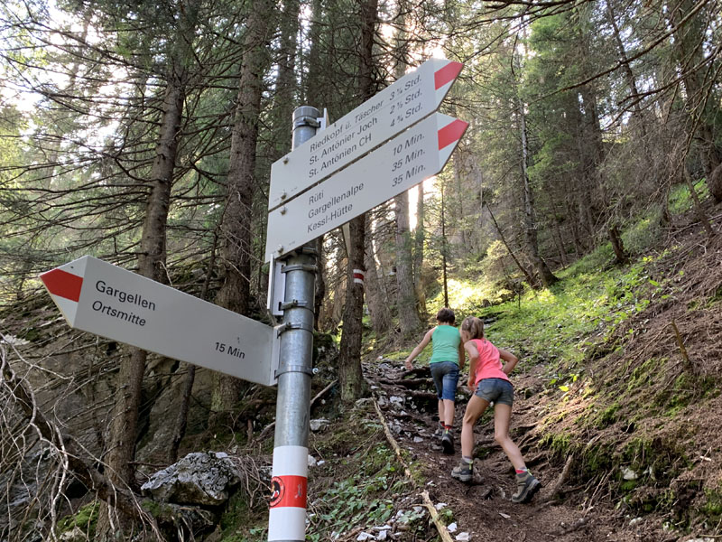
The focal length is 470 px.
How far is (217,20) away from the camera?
785 centimetres

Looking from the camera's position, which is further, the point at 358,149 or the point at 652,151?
the point at 652,151

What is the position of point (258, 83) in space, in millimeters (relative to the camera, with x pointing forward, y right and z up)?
(7776, -1663, 3051)

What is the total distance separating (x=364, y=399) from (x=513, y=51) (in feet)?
16.9

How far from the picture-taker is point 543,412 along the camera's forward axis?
633 centimetres

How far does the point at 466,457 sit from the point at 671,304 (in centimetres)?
339

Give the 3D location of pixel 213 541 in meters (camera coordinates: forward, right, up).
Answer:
(5.02, -1.54, -2.84)

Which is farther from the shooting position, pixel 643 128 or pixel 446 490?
pixel 643 128

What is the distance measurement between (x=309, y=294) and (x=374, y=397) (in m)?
5.56

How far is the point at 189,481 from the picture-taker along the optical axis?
5.27m

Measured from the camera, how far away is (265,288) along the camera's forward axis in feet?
29.6

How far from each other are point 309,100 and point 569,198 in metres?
14.7

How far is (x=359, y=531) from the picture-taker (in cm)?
426

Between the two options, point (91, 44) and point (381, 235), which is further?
point (381, 235)

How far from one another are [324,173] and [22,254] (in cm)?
623

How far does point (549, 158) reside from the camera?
647 inches

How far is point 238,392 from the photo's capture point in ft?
25.3

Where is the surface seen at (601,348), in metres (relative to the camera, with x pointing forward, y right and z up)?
(6.51, 3.36, -1.08)

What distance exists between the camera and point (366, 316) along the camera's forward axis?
25.0 meters

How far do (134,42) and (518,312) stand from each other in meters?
11.5

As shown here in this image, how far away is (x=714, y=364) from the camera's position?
421 cm

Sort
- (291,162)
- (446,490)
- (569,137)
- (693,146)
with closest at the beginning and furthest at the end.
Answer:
1. (291,162)
2. (446,490)
3. (693,146)
4. (569,137)

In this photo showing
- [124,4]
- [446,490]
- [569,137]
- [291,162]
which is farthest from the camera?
[569,137]
